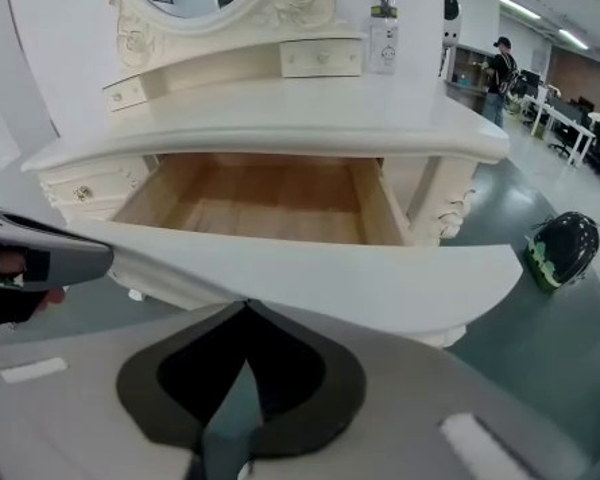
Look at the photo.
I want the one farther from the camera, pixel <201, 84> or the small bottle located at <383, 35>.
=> pixel <201, 84>
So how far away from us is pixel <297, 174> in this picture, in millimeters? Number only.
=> 341
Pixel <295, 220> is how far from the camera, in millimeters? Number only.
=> 278
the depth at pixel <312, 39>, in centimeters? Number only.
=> 28.5
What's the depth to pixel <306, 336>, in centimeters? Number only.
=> 7.5
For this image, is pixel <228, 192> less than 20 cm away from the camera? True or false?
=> False
